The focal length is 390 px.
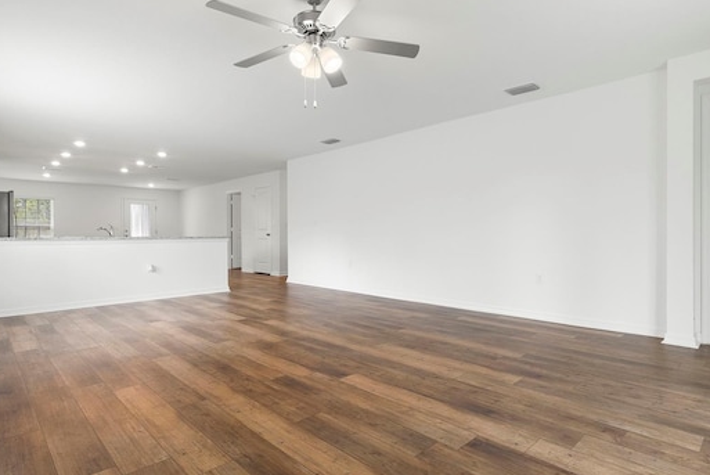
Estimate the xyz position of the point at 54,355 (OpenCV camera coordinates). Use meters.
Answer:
(-2.48, 0.97, 3.26)

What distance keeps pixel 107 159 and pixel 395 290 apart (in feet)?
20.5

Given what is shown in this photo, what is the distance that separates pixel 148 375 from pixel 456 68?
354 centimetres

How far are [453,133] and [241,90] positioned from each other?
275 cm

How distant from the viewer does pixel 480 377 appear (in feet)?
8.82

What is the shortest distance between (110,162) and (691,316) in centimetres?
951

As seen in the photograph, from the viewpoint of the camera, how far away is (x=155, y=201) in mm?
12556

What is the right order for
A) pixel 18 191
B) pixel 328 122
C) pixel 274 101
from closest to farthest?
pixel 274 101, pixel 328 122, pixel 18 191

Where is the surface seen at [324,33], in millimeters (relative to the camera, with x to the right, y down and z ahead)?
(-194, -1305, 2526)

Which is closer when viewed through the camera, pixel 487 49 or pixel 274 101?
pixel 487 49

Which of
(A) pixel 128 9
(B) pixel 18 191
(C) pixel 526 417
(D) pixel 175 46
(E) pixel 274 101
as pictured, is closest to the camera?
(C) pixel 526 417

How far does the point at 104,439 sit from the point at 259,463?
32.4 inches

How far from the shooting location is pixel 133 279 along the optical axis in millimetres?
5908

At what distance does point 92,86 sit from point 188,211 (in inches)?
358

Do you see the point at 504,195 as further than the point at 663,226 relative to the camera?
Yes

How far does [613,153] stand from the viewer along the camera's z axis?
3.91m

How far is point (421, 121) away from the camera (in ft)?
17.4

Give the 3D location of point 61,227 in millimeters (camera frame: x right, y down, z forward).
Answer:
(-8027, -265, 10826)

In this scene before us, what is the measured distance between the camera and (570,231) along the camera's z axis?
13.8ft

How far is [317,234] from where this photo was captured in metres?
7.43

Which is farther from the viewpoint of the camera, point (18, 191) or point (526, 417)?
point (18, 191)

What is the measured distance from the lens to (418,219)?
18.6 feet

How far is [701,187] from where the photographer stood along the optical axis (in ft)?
11.3
